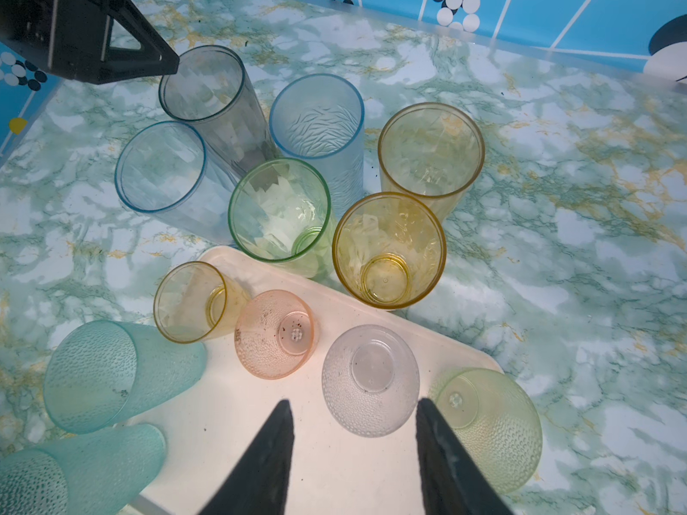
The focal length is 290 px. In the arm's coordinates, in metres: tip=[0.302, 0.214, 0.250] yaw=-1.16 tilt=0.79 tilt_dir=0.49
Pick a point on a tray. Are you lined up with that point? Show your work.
Tray: pixel (351, 474)
Where the gripper would land, going straight down: (362, 377)
Gap right in the picture ≈ -0.017 m
Gap up in the picture ≈ -0.094 m
Picture right, in the arm's axes = (cos(yaw), sin(yaw)) = (cos(-1.16), sin(-1.16)) = (0.399, -0.917)
Picture up, in the arm's axes = (-sin(yaw), cos(yaw)) = (0.917, 0.399)
Move = gap right * picture right + gap up * picture up = -0.017 * (0.399, -0.917) + (-0.094) * (0.917, 0.399) = (-0.093, -0.022) m
New position = tip + move = (0.302, 0.214) + (-0.093, -0.022) = (0.209, 0.192) m
Distance to move = sqrt((-0.093)^2 + (-0.022)^2) = 0.096 m
Lined up (within 0.02 m)? 0.096 >= 0.02, so no
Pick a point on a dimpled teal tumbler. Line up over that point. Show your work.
Dimpled teal tumbler: pixel (117, 369)
Where the gripper would land, going straight down: (362, 377)
Gap right in the picture ≈ -0.214 m
Gap up in the picture ≈ 0.005 m
Picture right, in the arm's axes = (cos(yaw), sin(yaw)) = (cos(-1.16), sin(-1.16)) = (0.399, -0.917)
Picture up, in the arm's axes = (-sin(yaw), cos(yaw)) = (0.917, 0.399)
Move = gap right * picture right + gap up * picture up = -0.214 * (0.399, -0.917) + 0.005 * (0.917, 0.399) = (-0.081, 0.198) m
New position = tip + move = (0.302, 0.214) + (-0.081, 0.198) = (0.221, 0.412) m
Distance to move = sqrt((-0.081)^2 + 0.198^2) = 0.214 m
Lined up already (within 0.02 m)? 0.214 >= 0.02, so no
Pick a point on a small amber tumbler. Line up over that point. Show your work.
Small amber tumbler: pixel (199, 301)
Where the gripper would land, going straight down: (362, 377)
Gap right in the picture ≈ -0.191 m
Gap up in the picture ≈ 0.070 m
Picture right, in the arm's axes = (cos(yaw), sin(yaw)) = (cos(-1.16), sin(-1.16)) = (0.399, -0.917)
Picture up, in the arm's axes = (-sin(yaw), cos(yaw)) = (0.917, 0.399)
Move = gap right * picture right + gap up * picture up = -0.191 * (0.399, -0.917) + 0.070 * (0.917, 0.399) = (-0.012, 0.203) m
New position = tip + move = (0.302, 0.214) + (-0.012, 0.203) = (0.290, 0.417) m
Distance to move = sqrt((-0.012)^2 + 0.203^2) = 0.203 m
Lined up already (within 0.02 m)? 0.203 >= 0.02, so no
